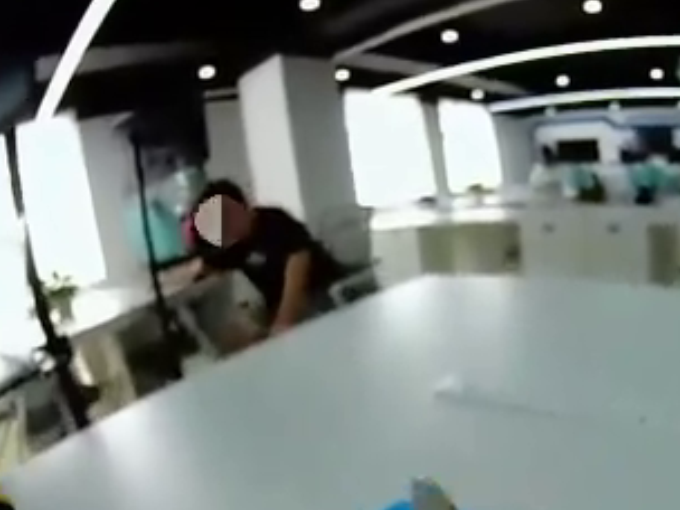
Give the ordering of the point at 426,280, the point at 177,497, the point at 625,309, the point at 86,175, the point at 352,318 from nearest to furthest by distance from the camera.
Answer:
the point at 177,497, the point at 625,309, the point at 352,318, the point at 426,280, the point at 86,175

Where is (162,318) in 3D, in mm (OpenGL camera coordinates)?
(-716, -217, -1814)

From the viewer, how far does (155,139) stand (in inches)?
70.15

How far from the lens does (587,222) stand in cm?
220.1

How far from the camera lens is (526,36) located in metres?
3.81

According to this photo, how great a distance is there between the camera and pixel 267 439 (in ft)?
1.62

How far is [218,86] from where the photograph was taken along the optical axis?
4.00m

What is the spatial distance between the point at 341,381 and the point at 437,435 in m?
0.21

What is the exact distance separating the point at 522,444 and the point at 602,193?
4.29 m

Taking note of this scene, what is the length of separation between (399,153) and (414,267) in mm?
2043

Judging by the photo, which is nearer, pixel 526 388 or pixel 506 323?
pixel 526 388

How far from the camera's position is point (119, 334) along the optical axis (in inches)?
92.31

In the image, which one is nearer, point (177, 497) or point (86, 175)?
point (177, 497)

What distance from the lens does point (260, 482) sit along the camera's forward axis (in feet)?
1.34

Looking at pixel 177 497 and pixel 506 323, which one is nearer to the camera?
pixel 177 497

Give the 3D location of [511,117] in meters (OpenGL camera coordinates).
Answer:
(1.775, 1.599, -4.892)

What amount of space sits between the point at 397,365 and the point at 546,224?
2.04 meters

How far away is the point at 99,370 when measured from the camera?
7.985 feet

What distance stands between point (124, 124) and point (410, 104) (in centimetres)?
356.8

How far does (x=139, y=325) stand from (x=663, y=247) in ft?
9.19

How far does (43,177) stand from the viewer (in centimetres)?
319.0

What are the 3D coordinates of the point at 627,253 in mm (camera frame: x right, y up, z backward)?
(1391, 73, -2053)

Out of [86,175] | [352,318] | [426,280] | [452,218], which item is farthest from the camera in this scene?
[86,175]
